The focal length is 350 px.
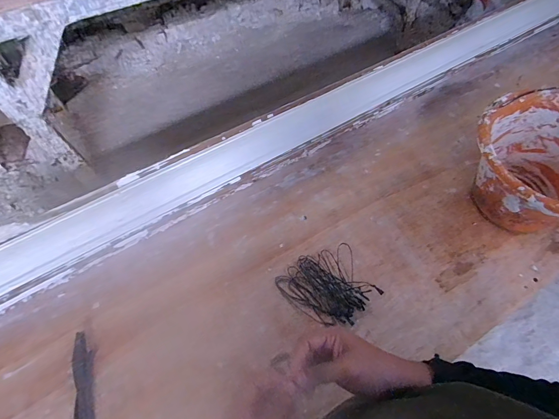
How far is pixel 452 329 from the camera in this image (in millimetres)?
534

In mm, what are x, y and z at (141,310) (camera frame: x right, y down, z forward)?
(-217, 161, 575)

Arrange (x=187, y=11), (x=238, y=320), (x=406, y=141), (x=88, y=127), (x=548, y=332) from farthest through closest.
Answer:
1. (x=187, y=11)
2. (x=88, y=127)
3. (x=548, y=332)
4. (x=406, y=141)
5. (x=238, y=320)

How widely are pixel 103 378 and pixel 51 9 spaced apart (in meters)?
1.089

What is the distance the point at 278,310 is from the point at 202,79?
6.117ft

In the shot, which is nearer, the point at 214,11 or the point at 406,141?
the point at 406,141

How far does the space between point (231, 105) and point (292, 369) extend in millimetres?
1730

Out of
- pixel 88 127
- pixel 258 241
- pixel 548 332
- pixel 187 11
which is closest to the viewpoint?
pixel 258 241

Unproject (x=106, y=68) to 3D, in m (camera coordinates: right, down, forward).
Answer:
(-0.988, -0.818, 2.117)

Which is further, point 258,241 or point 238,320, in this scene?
point 258,241

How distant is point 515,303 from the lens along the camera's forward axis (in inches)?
21.16

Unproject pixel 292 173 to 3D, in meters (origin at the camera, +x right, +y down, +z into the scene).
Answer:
(0.029, -0.074, 0.714)

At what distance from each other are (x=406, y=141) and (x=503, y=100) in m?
0.215

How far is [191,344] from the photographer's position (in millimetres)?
536

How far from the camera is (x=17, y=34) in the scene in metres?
1.108

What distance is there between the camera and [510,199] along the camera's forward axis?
0.535 m

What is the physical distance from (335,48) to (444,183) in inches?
72.49

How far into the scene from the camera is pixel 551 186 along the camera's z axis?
632 mm

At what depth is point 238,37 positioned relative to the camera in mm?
2269

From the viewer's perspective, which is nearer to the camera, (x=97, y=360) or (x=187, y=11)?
(x=97, y=360)

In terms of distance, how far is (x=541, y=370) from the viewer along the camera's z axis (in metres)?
1.163

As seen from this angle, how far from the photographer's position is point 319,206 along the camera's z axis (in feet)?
2.207

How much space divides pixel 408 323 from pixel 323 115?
0.436m
